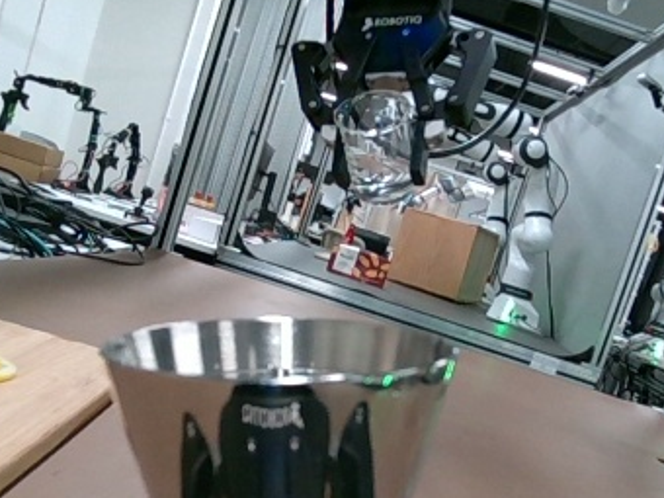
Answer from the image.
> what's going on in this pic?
A Robotiq gripper holds a clear glass above a table with a shiny metal cup in front, while a white robot arm and a cardboard box sit in the lab behind.
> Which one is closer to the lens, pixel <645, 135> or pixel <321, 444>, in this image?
pixel <321, 444>
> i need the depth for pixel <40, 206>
138.5 cm
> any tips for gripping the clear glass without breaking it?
Use a gentle, even grip on its sides and avoid squeezing hard, since glass can crack or slip.
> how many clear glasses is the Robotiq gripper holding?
It's holding one clear glass.
